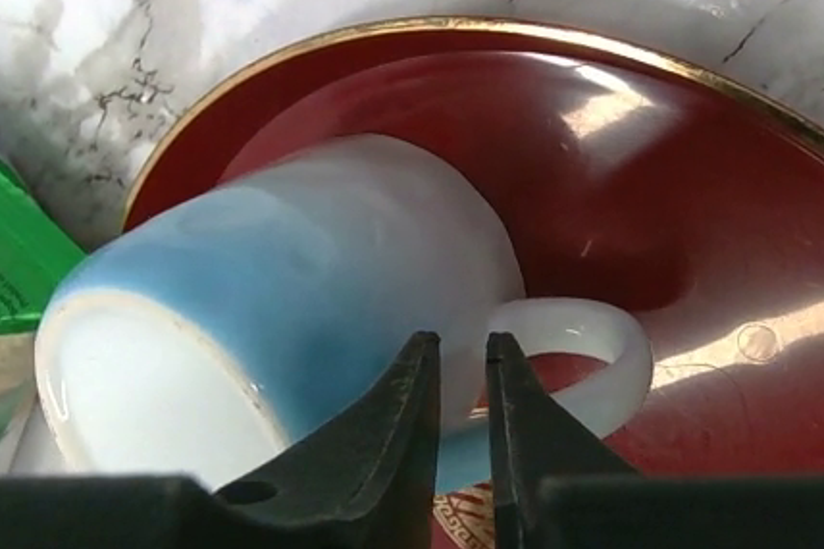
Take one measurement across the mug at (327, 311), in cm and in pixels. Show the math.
Actual size ≈ 12.4 cm
Endpoints: (48, 304), (633, 319)
Size in the image = √((633 - 48)² + (319 - 304)²) = 585 px
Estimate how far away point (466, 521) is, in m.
0.253
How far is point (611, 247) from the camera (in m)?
0.192
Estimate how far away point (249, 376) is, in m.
0.134
